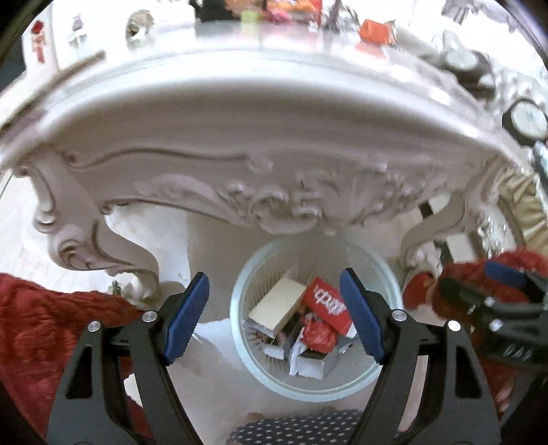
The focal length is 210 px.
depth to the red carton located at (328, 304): 28.6 cm
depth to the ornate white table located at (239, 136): 13.5 cm
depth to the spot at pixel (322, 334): 27.5 cm
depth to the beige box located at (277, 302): 30.3 cm
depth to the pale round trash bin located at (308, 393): 19.7 cm
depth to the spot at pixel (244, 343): 23.3 cm
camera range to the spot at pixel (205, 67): 7.5 cm
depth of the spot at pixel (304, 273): 34.7 cm
